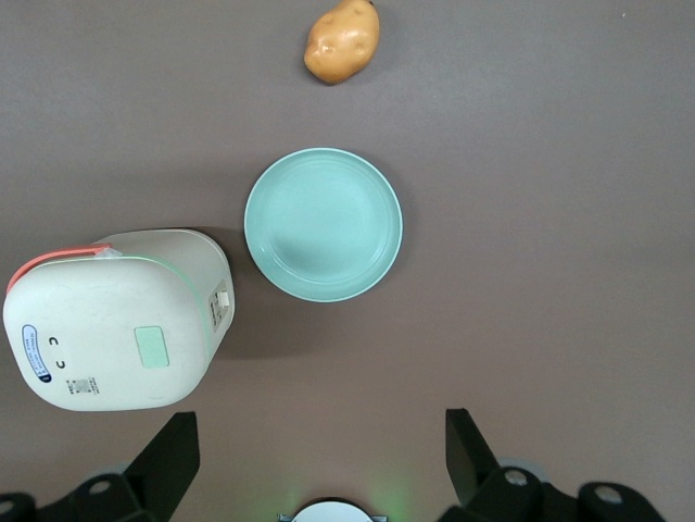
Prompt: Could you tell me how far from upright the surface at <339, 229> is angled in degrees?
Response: 90

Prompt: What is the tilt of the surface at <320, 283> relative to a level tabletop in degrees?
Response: 27

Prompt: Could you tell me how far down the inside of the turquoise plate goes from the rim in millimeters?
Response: 17

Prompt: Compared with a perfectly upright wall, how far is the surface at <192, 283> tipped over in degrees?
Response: 0

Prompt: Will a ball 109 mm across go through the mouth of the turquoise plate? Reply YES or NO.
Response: YES

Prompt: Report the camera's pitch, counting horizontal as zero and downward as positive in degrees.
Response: 72

